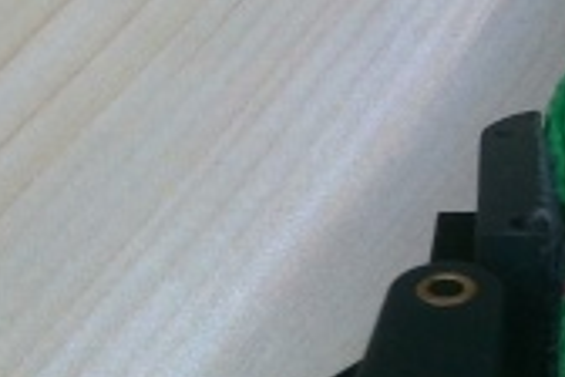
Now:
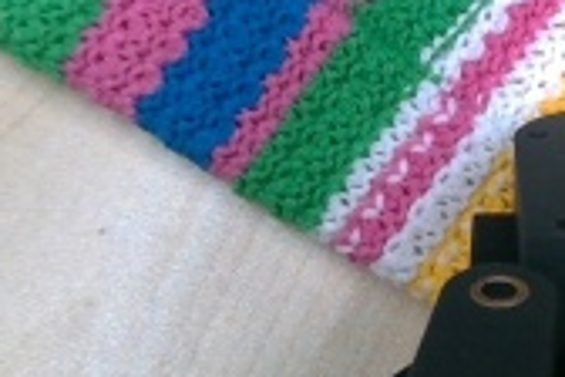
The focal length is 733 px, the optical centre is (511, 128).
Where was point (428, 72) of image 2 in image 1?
out of view
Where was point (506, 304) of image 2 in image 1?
on the gripper
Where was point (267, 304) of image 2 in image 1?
out of view
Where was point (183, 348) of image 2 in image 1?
out of view
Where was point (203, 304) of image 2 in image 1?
out of view
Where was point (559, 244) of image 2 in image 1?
on the gripper
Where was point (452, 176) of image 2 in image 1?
out of view
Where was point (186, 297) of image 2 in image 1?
out of view
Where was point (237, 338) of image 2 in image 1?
out of view
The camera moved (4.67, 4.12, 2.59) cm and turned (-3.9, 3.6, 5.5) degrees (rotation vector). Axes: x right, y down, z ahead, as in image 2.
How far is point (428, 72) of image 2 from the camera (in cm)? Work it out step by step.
In image 1: out of view, so can't triangulate
Depth by eye ≈ 11.6 cm
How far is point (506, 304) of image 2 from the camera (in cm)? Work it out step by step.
In image 1: it moves with the camera, so can't triangulate
Depth by eye ≈ 6.9 cm
